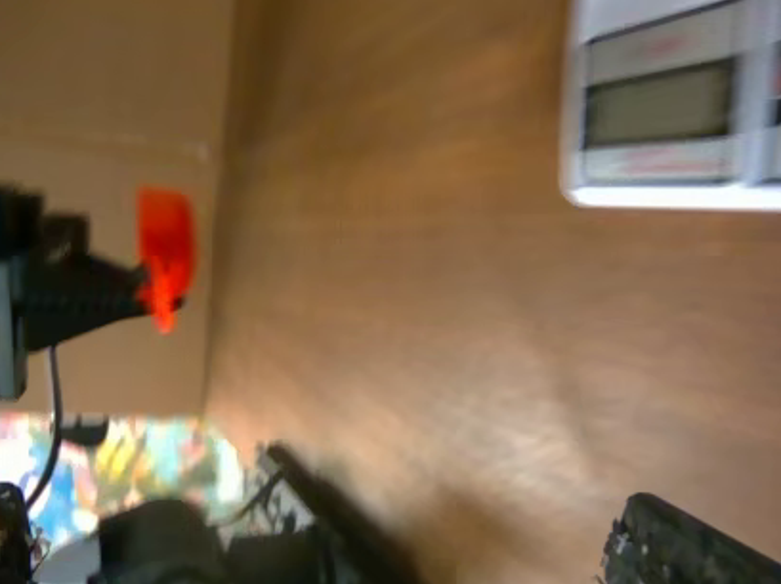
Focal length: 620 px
Query: Nearer to the end effector: the orange-red scoop or the scale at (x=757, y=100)?
Result: The scale
